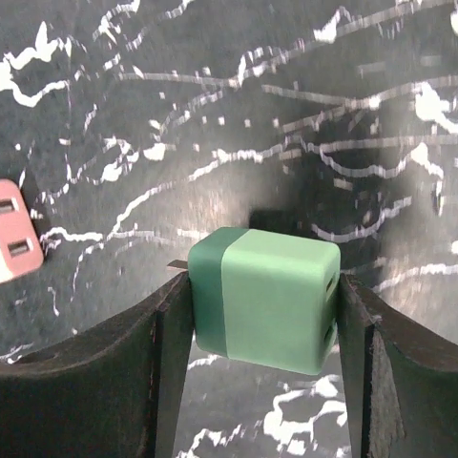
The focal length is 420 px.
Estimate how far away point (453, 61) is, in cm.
15.1
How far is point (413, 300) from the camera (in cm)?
17.0
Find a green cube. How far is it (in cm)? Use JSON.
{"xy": [262, 274], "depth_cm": 12.8}
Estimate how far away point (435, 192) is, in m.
0.161
